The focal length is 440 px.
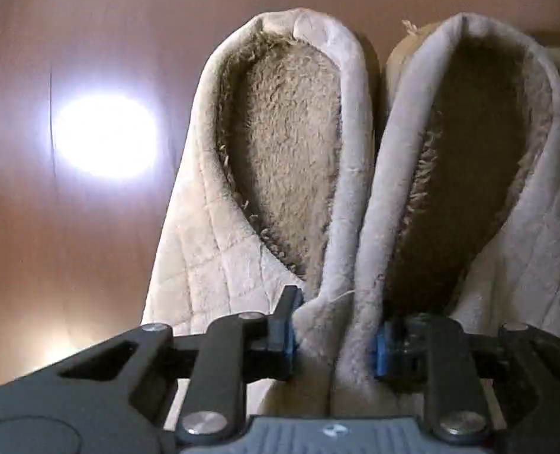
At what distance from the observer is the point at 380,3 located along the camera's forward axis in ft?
1.198

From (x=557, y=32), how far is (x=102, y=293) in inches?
19.18

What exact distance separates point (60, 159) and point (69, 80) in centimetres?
9.5

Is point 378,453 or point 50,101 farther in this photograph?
point 50,101

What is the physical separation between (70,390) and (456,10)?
0.407 metres

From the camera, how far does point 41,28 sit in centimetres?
48.8

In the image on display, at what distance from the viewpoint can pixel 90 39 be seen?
0.454 metres

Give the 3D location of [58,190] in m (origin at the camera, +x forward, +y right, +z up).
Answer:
(0.427, -0.235, 0.034)

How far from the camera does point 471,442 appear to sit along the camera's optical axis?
0.182 feet

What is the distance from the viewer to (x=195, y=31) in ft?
1.353

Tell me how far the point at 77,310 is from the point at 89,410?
0.378m

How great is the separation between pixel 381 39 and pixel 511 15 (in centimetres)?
12.7

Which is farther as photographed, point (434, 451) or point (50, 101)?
point (50, 101)

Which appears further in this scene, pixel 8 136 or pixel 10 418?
pixel 8 136

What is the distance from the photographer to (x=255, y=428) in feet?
0.209

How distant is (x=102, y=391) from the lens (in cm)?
6.9

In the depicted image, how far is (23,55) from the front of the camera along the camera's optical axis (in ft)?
1.598

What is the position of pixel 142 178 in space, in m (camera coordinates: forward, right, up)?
(0.400, -0.128, 0.043)

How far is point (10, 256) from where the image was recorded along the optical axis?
435 mm

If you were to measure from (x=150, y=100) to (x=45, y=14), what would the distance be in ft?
0.865

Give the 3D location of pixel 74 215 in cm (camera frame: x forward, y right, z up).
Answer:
(41.5, -20.8, 0.8)
